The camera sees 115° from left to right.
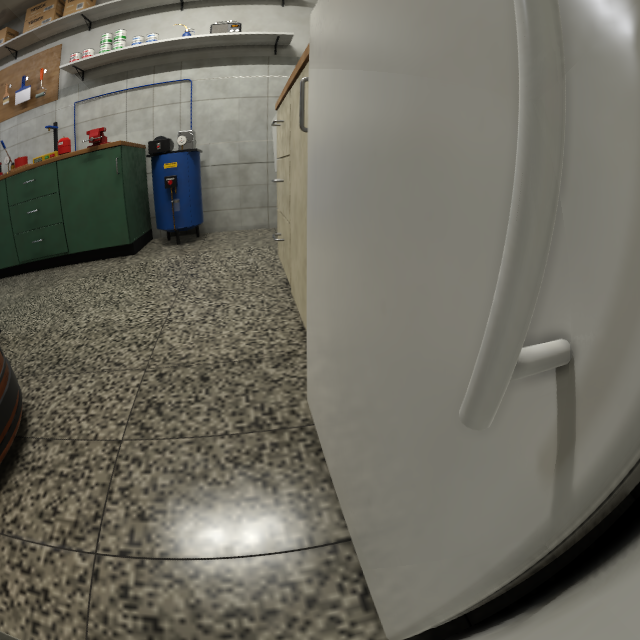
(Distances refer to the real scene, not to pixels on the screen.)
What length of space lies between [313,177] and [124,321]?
108.2 centimetres

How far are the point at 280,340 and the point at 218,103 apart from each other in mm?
2305

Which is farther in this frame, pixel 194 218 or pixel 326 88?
pixel 194 218

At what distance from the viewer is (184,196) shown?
2.121 m

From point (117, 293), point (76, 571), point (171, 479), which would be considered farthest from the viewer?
point (117, 293)

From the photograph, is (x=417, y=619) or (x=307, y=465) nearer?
(x=417, y=619)

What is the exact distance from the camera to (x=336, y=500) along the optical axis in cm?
53.6

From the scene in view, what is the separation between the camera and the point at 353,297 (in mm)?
330

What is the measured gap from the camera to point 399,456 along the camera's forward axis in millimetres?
243

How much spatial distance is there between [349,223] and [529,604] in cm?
37.3

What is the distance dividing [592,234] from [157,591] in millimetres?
639

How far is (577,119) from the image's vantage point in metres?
0.067

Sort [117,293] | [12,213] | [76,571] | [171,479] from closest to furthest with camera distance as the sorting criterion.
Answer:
[76,571], [171,479], [117,293], [12,213]

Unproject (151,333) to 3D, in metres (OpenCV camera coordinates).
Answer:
(-0.626, 0.050, 1.073)

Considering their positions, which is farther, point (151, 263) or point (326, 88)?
point (151, 263)

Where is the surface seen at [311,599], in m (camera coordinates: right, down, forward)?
(-0.013, 0.430, 0.359)

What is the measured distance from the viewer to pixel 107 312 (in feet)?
4.016

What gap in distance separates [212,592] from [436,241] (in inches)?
22.09

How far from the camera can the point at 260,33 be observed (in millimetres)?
1752

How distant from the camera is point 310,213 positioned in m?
0.503

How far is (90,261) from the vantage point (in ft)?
6.574

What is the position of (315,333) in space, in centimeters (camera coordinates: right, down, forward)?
(-0.8, 2.3, 55.1)

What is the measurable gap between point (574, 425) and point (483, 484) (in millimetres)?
71
